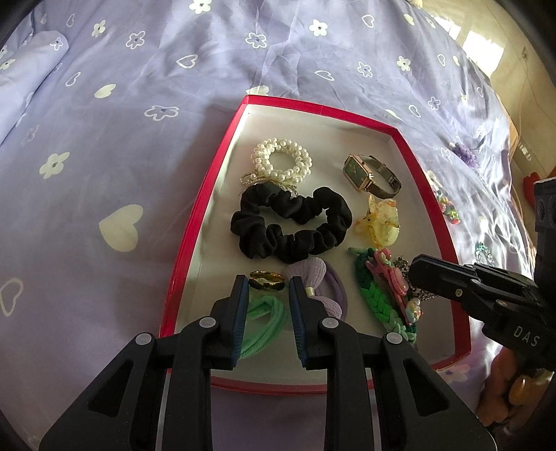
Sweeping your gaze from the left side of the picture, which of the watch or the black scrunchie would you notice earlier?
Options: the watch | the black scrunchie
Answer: the black scrunchie
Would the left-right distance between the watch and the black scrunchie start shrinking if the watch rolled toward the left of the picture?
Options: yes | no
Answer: yes
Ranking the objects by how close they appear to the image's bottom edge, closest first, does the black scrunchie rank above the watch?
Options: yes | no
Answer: yes
